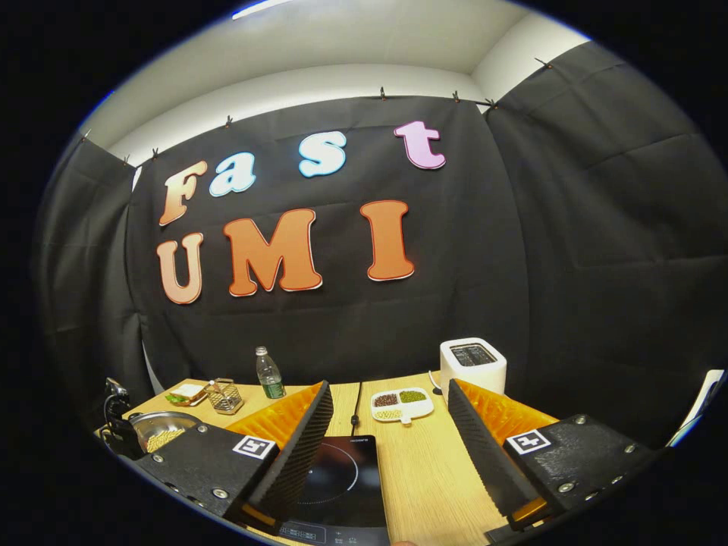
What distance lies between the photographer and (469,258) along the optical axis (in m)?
0.792

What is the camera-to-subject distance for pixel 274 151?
80.7 cm

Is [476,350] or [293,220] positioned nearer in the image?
[476,350]

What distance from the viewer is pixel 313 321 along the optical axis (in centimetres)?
78.8

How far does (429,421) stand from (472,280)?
1.820 ft

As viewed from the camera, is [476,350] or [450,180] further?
[450,180]

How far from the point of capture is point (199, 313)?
785mm

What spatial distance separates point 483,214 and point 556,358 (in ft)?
2.204

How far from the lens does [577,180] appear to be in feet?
1.716

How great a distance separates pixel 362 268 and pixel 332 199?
286 millimetres

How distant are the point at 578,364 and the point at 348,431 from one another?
77.6 centimetres

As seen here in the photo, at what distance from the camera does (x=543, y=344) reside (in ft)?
2.250

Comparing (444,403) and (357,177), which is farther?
(357,177)

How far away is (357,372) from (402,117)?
1.147m

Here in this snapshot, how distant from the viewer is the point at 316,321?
2.586 ft

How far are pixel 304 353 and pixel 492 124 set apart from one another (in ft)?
4.506

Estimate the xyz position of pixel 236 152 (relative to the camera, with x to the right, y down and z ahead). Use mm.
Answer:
(-553, -573, 804)

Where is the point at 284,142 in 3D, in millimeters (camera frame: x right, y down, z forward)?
(-330, -589, 808)

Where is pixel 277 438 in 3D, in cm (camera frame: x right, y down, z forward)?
(-3.9, 7.9, 7.5)

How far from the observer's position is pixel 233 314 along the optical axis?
78.8cm

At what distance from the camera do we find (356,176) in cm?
79.8
